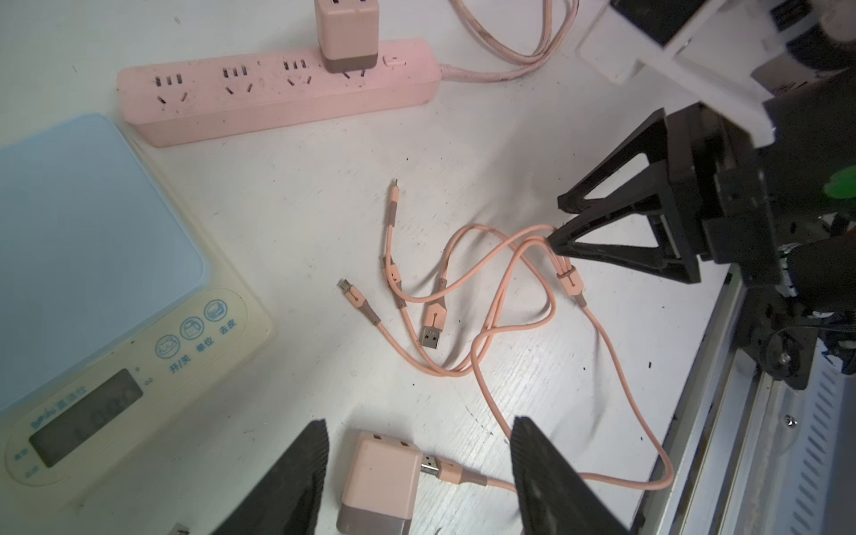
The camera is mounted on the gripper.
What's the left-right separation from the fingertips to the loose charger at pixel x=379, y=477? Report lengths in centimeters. That's 2.5cm to the left.
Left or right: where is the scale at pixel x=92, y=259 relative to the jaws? For the scale at pixel x=92, y=259, it's left.
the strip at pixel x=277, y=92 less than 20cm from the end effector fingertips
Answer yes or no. no
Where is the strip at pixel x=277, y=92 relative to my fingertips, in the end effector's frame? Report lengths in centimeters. You'd move 10.7cm to the left, 9.4cm up and 18.8cm forward.
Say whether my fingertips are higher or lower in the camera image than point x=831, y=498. In the camera image, the fingertips appear higher than point x=831, y=498.
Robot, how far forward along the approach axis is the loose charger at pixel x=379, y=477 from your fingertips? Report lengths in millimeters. 39mm.
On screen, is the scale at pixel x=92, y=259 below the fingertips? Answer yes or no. No.
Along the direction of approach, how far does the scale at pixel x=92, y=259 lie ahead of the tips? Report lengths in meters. Looks like 0.084m.
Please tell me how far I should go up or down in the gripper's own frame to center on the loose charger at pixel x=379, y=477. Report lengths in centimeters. You'd move 9.2cm down.
